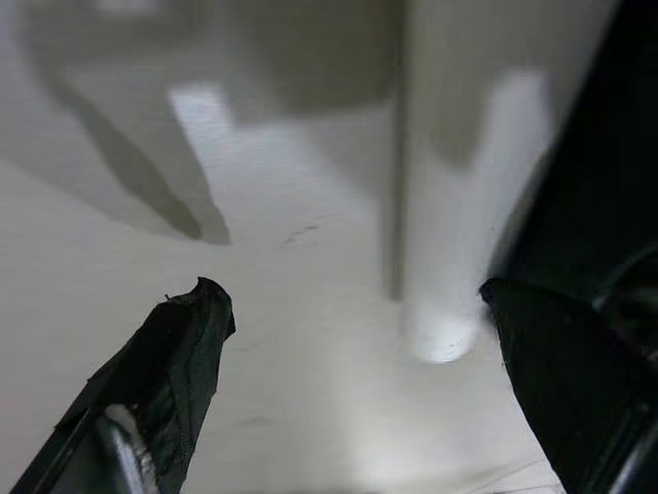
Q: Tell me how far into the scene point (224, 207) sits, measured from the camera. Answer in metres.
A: about 0.105 metres
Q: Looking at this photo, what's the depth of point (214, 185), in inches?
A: about 4.0 inches
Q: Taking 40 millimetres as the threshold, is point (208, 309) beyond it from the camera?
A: yes
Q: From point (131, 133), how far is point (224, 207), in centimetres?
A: about 2.7 centimetres
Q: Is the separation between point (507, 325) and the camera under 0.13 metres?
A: yes
